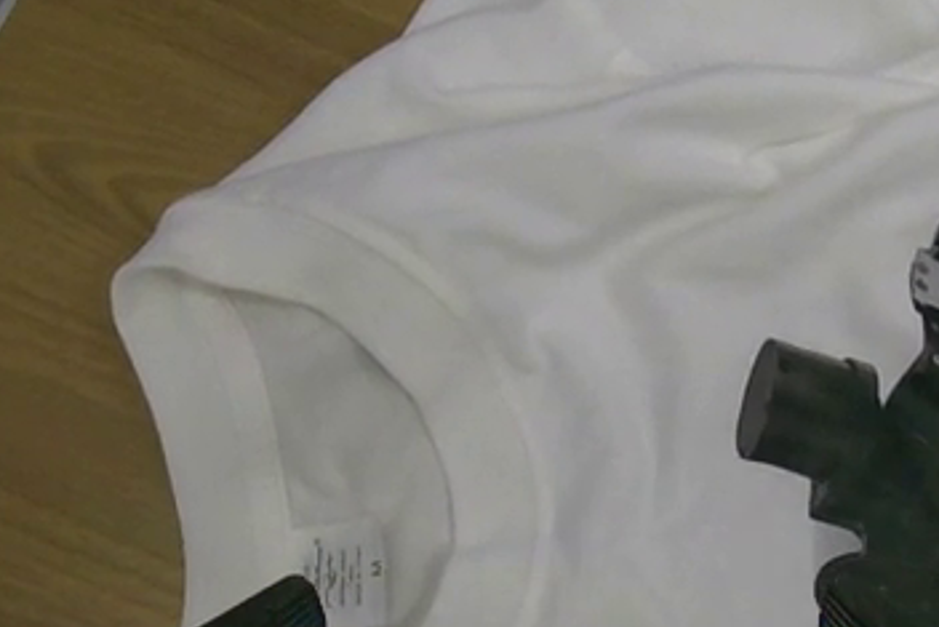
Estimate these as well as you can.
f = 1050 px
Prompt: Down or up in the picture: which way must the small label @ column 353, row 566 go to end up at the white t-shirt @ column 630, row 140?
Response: up

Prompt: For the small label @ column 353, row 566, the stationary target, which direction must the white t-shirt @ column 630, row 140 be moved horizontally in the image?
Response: left

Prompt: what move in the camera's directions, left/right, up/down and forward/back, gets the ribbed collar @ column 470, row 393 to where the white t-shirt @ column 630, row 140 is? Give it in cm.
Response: 4.5 to the right, 7.6 up and 1.7 forward

